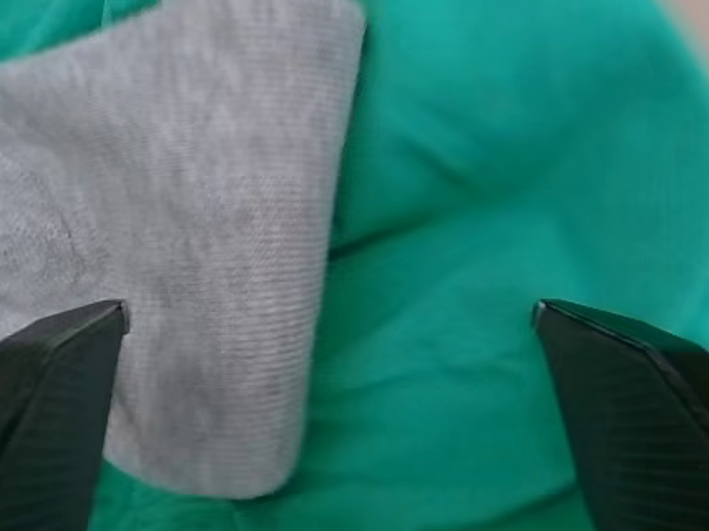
| depth at the shorts @ (500, 156) | 103 millimetres |
| the spot at (487, 297) z distance from camera | 106 millimetres |
| real distance the shorts @ (500, 156) to the spot at (251, 500) | 71 millimetres |
